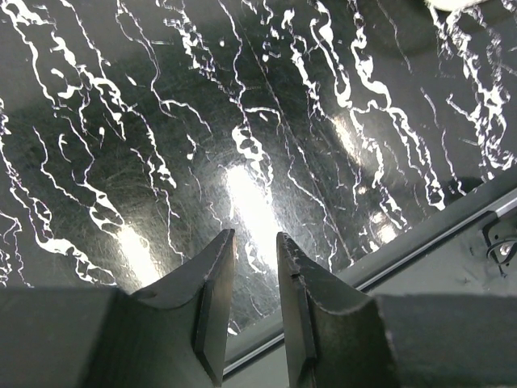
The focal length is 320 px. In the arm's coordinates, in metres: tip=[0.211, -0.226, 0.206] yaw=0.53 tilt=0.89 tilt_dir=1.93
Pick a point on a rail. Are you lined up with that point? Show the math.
Rail: pixel (430, 240)
Spot straight below the gripper: (219, 214)
Offset right in the picture ≈ 0.268 m
Offset up in the picture ≈ -0.032 m
Picture right, in the arm's axes = (cos(yaw), sin(yaw)) = (cos(0.53), sin(0.53)) = (0.863, 0.506)
Picture up, in the arm's axes = (-sin(yaw), cos(yaw)) = (-0.506, 0.863)
Move = offset right × picture right + offset up × picture up = 0.268 × (0.863, 0.506) + (-0.032) × (-0.506, 0.863) = (0.247, 0.108) m
New position = tip + move = (0.211, -0.226) + (0.247, 0.108) = (0.458, -0.118) m
Distance to move = √(0.247² + 0.108²) = 0.270 m
Lined up (within 0.02 m)? 0.270 ≥ 0.02, so no
